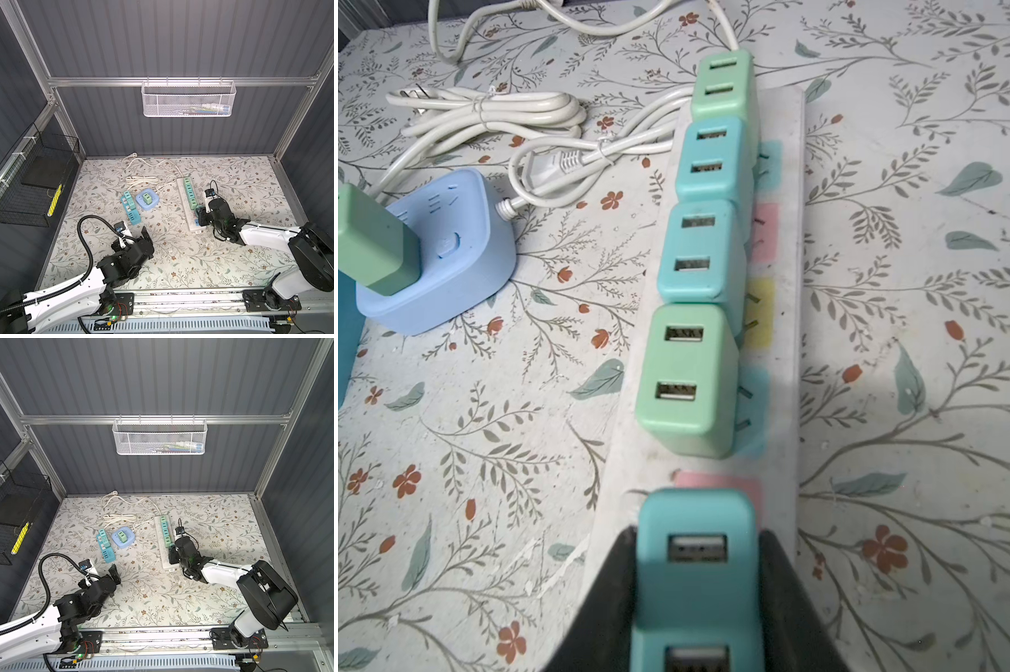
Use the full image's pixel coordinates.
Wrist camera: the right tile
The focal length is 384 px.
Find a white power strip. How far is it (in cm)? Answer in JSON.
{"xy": [787, 297], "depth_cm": 17.1}
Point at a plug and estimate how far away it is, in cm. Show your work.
Location: (697, 568)
Opposite edges: (636, 586), (759, 586)
Size in the image = 759 - 636 = 123 px
Real size ≈ 2.3 cm
Distance from the camera = focal length · real size / size in the image = 384 · 2.3 / 123 = 7.2 cm
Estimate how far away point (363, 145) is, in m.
0.388
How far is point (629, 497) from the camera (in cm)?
15.2
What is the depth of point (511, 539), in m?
0.187
